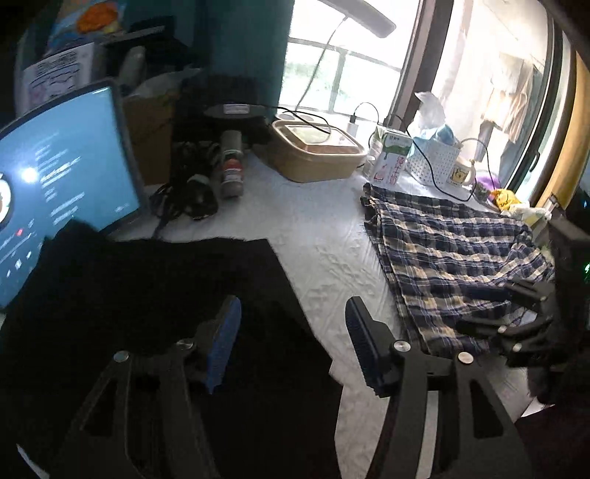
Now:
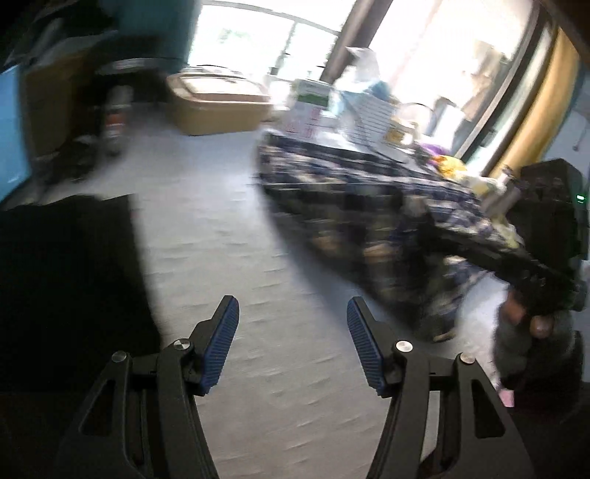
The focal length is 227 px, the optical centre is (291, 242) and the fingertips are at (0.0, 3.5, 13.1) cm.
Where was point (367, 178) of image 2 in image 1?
[445, 222]
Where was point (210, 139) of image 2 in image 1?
[312, 186]
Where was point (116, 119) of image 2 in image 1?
[233, 164]
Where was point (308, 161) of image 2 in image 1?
[401, 210]
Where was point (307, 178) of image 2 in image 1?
[405, 226]
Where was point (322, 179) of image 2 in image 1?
[415, 226]
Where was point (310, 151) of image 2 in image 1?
[399, 199]
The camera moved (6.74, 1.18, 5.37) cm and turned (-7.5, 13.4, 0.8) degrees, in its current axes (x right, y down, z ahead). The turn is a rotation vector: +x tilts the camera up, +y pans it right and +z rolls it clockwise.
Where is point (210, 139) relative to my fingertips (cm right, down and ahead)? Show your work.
Same point in image 1: (312, 186)
Lens distortion: too large to triangulate
Estimated depth ≈ 27.2 cm
Right of the camera ≈ -11.1 cm
Down from the camera ≈ -14.1 cm
Offset = (right, down, depth) - fingertips = (-11.1, -14.1, 27.2) - (0.0, 3.5, 13.1) = (-11.1, -17.6, 14.1) cm
Between the fingers? no
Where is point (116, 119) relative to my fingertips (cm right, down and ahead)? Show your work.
Same point in image 1: (233, 164)
Lens distortion: too large to triangulate
Estimated depth ≈ 16.9 cm
Right of the camera ≈ -19.8 cm
Down from the camera ≈ -14.0 cm
Offset = (right, down, depth) - fingertips = (-19.8, -14.0, 16.9) - (0.0, 3.5, 13.1) = (-19.8, -17.5, 3.8) cm
Between the fingers? no
